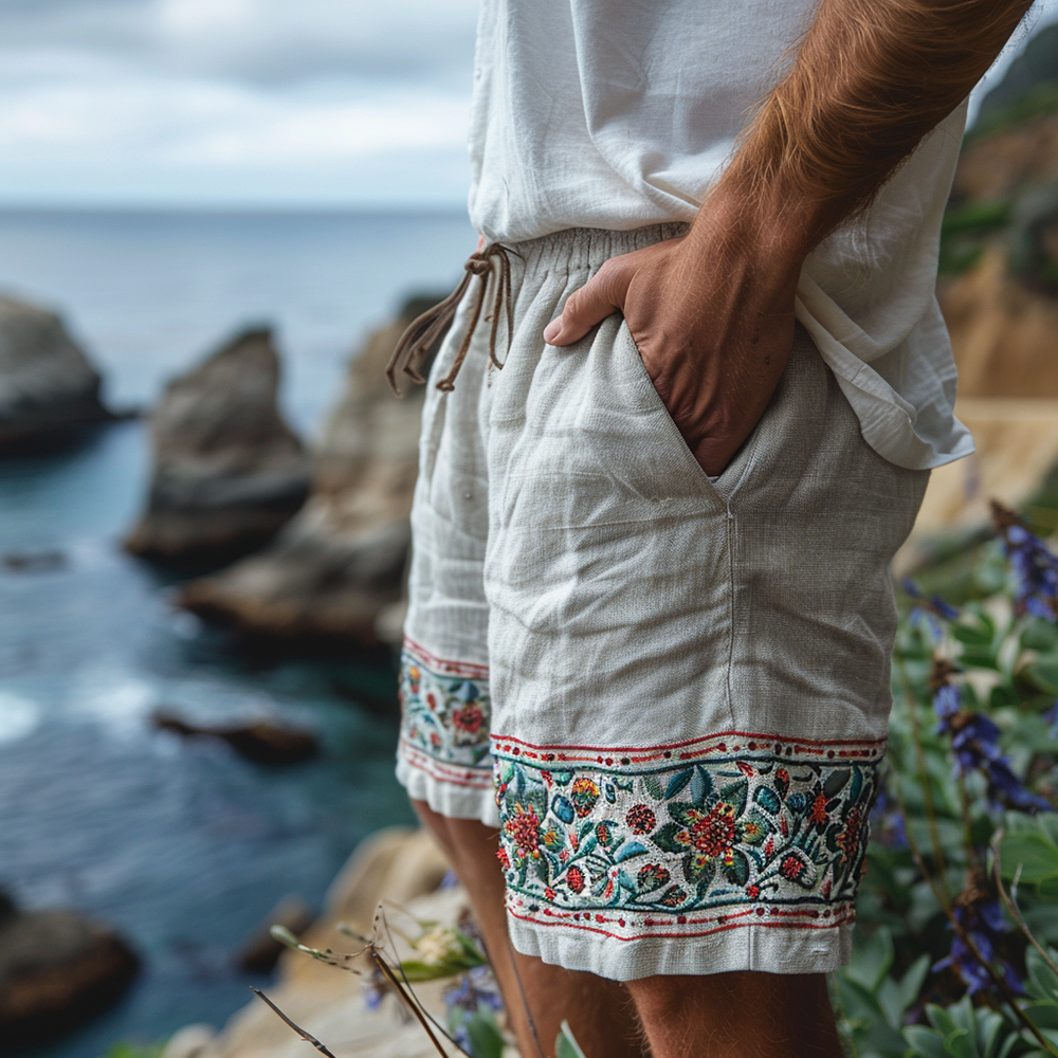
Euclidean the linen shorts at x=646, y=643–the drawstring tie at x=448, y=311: 300 mm.
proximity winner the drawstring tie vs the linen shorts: The linen shorts.
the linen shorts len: 414 mm.
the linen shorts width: 276 mm.
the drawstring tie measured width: 59 mm.
